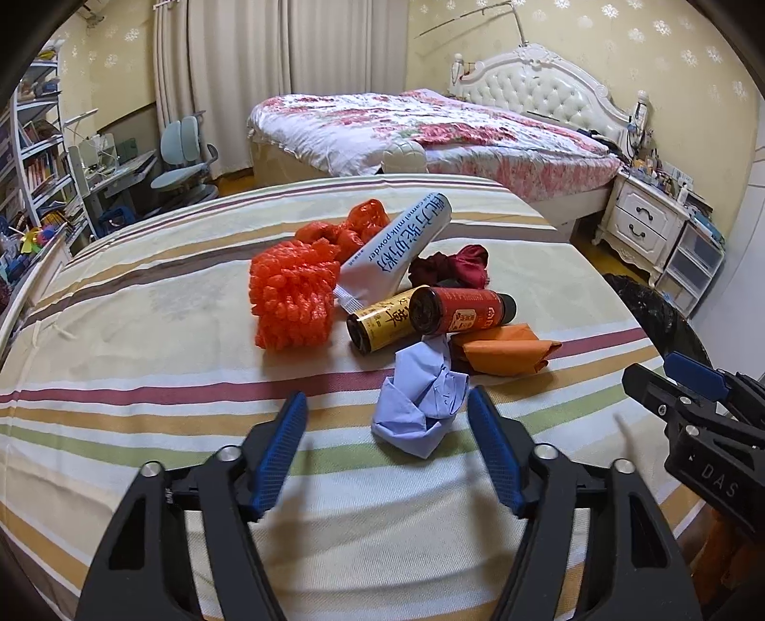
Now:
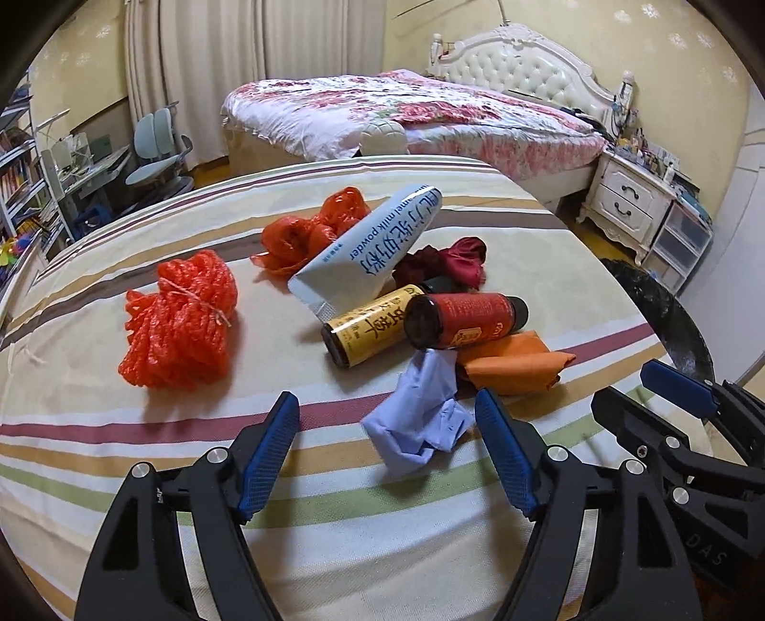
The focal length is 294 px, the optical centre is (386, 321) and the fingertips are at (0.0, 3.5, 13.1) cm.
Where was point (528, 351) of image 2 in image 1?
[518, 338]
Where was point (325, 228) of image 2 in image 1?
[351, 232]
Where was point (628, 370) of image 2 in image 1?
[617, 366]
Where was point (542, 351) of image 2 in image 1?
[531, 339]
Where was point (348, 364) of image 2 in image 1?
[370, 348]
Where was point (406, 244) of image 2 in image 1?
[415, 244]
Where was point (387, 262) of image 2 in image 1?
[398, 260]
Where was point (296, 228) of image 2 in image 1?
[326, 232]
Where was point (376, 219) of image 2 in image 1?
[391, 226]
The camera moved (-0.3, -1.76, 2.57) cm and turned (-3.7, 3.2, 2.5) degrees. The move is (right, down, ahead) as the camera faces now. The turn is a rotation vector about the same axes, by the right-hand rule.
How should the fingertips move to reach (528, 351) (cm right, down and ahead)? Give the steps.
Same point in image 1: (518, 338)
Lens distortion: small
Without the rotation = (518, 338) rotated by (3.7, -3.2, -2.5) degrees = (499, 314)
Shift in y = 314 - 351 = -37 px
Pixels from centre = 314 - 321 = -7 px
Depth = (focal length * move down - pixels from centre * move ahead) / shift = (294 * (-1.76) - (-7) * 2.57) / (-37) = (-517.44 - (-17.99)) / (-37) = -499.45 / (-37) = 13.5 cm
Right of the camera ~ 7.1 cm
Down from the camera ~ 1.5 cm
Offset = (right, down, depth) - fingertips = (7.1, 1.5, 13.5) - (0.0, 3.5, 13.1) = (7.1, -2.0, 0.4) cm
If I closed now, would that point be between the fingertips? no
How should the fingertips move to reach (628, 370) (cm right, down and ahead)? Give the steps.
Same point in image 1: (617, 366)
Lens distortion: too large to triangulate
Depth by eye ~ 13.8 cm
Right of the camera ~ 15.5 cm
Down from the camera ~ 3.1 cm
Offset = (right, down, depth) - fingertips = (15.5, 3.1, 13.8) - (0.0, 3.5, 13.1) = (15.5, -0.4, 0.7) cm
If I closed now, would that point be between the fingertips? no
